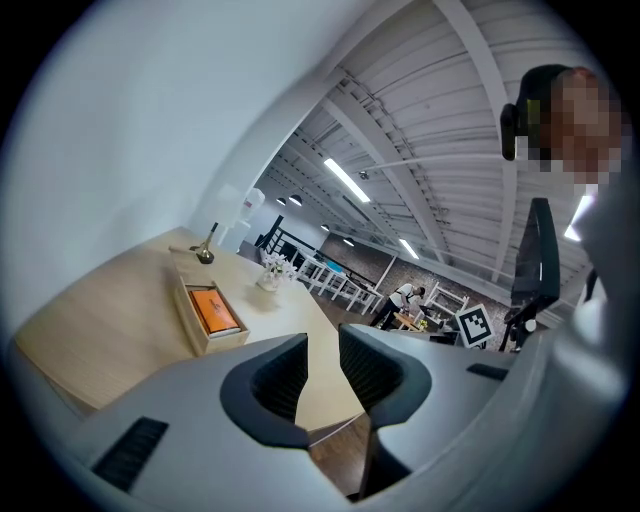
Less than 0.57 m from the camera: is that where the surface at 237,345 is? Answer in JSON.
Answer: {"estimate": true}
What depth does the camera see the surface at 326,168 at? Answer in m. Answer in JSON.
Answer: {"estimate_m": 3.39}
How long would a straight line from the surface at 225,244 to the surface at 362,145 be? Answer in m. Answer in JSON.
Answer: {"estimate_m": 2.27}
how far is it the surface at 370,266 to the surface at 458,241
Answer in m. Answer in JSON.
Answer: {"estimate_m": 2.72}
Depth estimate for the surface at 458,241, please. Answer in m. Answer in JSON.
Answer: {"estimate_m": 3.01}
Is the surface at 370,266 at less than 10 m from the camera? Answer in JSON.
Answer: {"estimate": true}
At what distance from the camera does the surface at 302,218 appear? Answer in m. Answer in JSON.
Answer: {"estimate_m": 4.92}
